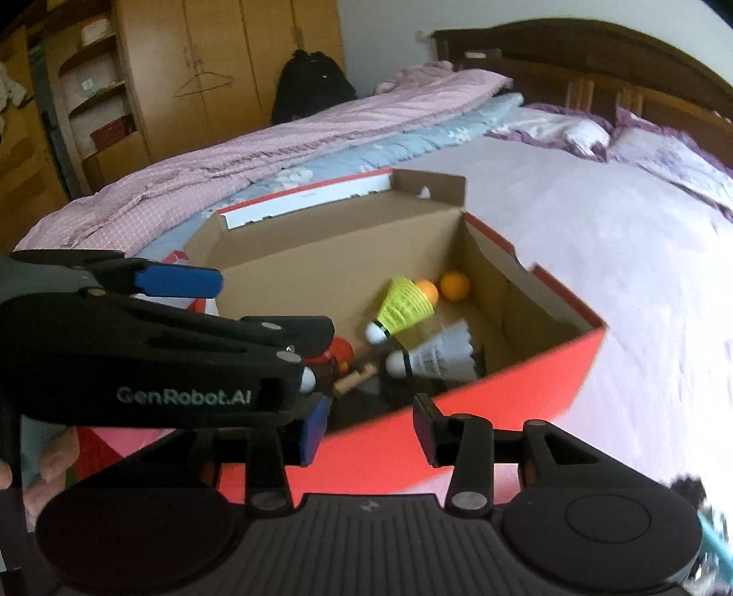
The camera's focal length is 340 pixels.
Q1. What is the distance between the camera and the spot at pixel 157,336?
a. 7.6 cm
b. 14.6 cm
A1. a. 7.6 cm

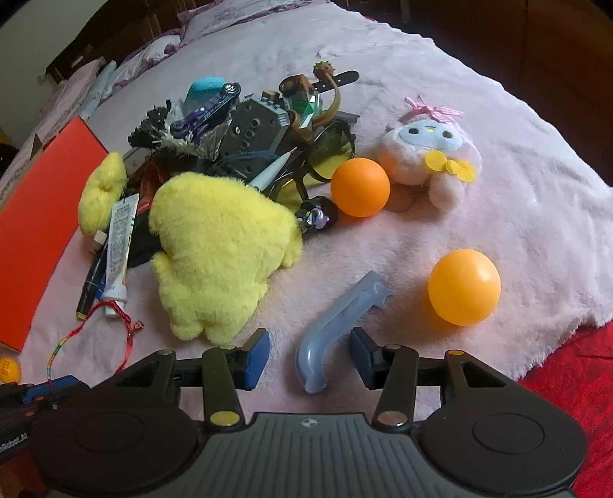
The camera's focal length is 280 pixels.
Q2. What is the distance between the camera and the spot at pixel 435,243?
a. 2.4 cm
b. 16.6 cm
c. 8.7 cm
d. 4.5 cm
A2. b. 16.6 cm

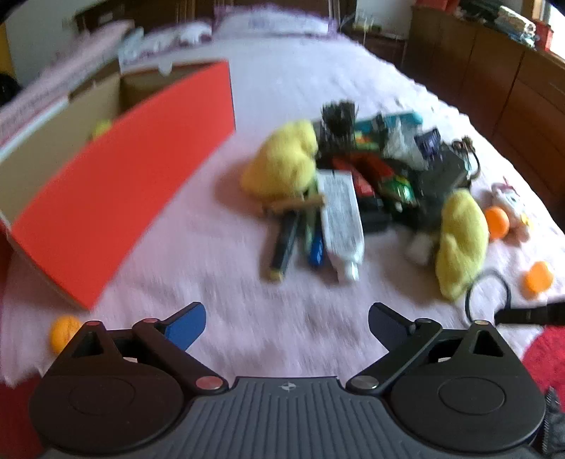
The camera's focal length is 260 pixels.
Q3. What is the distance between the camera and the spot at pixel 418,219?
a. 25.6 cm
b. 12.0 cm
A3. a. 25.6 cm

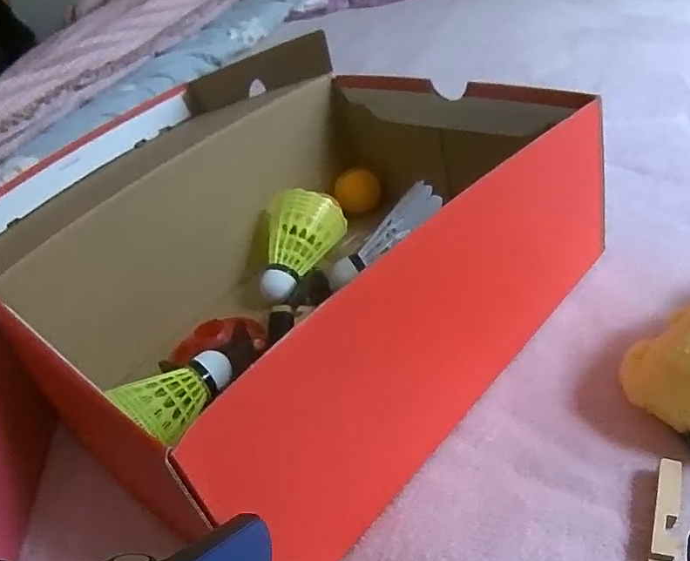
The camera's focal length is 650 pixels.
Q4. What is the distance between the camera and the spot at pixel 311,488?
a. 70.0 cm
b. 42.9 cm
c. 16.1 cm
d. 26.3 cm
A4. d. 26.3 cm

